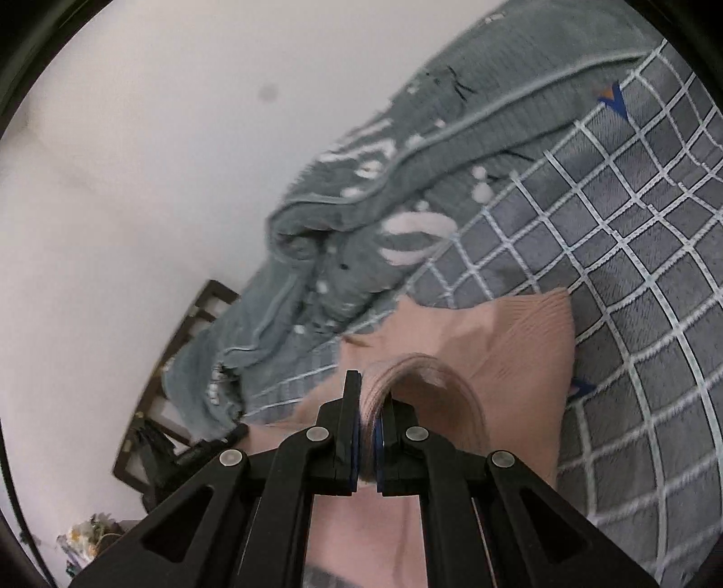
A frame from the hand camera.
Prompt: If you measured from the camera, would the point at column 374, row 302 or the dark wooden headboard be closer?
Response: point at column 374, row 302

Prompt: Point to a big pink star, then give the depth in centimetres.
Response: not in frame

